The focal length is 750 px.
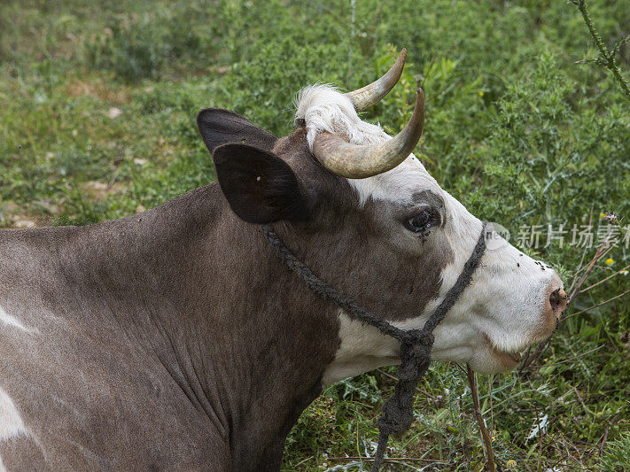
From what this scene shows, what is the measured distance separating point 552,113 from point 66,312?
299 centimetres

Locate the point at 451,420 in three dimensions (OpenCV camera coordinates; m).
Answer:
(0.68, 0.91, 3.72)

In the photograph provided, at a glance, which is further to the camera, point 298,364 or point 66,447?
point 298,364

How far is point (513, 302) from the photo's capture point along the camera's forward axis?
294 centimetres

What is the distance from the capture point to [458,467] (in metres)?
3.52

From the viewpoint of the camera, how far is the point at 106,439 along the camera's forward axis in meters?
2.63

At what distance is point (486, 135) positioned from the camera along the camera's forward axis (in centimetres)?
563

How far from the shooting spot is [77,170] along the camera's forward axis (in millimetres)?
6441

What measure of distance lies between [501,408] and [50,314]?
7.56ft

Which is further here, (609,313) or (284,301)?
(609,313)

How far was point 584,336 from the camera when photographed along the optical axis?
422 cm

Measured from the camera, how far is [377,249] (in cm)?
284

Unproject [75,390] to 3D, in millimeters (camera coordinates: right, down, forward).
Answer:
(-838, 543, 2649)

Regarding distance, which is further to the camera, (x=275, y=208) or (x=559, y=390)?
(x=559, y=390)

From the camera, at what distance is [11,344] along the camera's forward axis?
104 inches

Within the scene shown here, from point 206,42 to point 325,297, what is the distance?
5949mm

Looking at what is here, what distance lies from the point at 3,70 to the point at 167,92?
2.14 metres

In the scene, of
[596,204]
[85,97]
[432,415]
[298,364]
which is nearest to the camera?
[298,364]

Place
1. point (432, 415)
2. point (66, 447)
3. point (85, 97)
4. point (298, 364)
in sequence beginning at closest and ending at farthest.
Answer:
point (66, 447), point (298, 364), point (432, 415), point (85, 97)

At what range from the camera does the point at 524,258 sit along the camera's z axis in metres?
3.02

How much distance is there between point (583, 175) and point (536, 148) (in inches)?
14.0

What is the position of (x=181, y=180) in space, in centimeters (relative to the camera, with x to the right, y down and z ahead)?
(-90, -38, 510)

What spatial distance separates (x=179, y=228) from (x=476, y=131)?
3367mm
